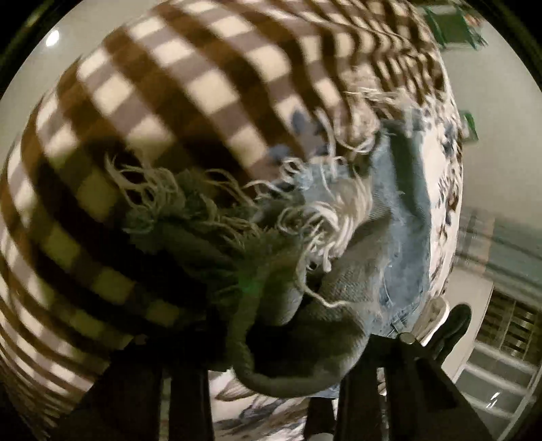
dist the point at (268, 136) to the checked cloth at (163, 112):
4.9 cm
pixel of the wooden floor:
not found
the point at (276, 233) depth:
9.5 cm
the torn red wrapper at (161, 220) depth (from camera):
not in frame
